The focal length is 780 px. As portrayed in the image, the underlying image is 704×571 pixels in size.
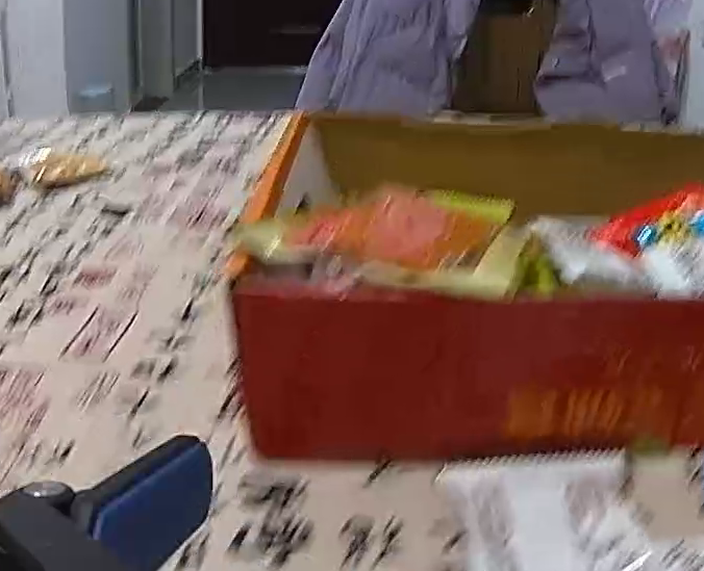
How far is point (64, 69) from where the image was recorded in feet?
8.525

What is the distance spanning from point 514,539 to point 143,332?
0.202 metres

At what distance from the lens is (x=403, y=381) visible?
0.246 metres

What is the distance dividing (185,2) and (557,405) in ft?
14.810

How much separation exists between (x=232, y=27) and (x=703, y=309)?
4750mm

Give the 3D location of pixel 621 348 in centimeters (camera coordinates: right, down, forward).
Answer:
(8.5, 2.1, 23.7)

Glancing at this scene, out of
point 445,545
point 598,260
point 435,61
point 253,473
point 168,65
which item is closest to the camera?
point 445,545

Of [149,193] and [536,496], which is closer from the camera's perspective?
[536,496]

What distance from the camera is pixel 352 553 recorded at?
22.7 centimetres

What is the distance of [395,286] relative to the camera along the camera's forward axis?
235 mm

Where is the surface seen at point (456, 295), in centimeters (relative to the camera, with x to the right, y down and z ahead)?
(3.1, 0.3, 23.0)

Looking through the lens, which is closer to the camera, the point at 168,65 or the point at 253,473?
the point at 253,473

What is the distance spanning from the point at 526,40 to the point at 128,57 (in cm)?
266.4

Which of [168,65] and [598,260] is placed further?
[168,65]

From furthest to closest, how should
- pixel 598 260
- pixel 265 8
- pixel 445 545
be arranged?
pixel 265 8, pixel 598 260, pixel 445 545

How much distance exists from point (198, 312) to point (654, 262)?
8.22 inches

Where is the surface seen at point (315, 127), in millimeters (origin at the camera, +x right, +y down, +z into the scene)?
(-22, -89, 435)

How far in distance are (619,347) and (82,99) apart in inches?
113.44

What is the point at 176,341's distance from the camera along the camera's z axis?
0.341 meters

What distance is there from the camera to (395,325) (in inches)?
9.27

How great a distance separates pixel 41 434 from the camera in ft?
0.906

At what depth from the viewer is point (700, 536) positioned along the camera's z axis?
8.84 inches

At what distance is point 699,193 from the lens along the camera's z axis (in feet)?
1.184
